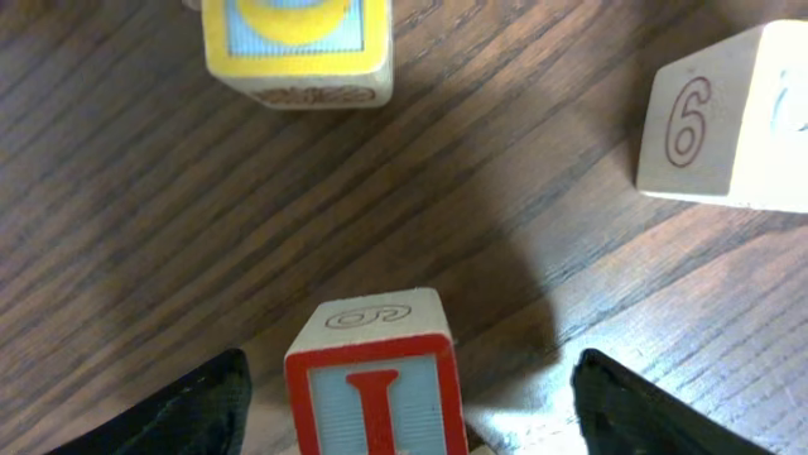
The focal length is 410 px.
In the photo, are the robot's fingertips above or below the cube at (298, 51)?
Below
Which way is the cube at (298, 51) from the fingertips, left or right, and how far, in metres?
Left by 0.016 metres
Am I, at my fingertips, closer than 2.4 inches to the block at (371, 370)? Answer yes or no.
Yes
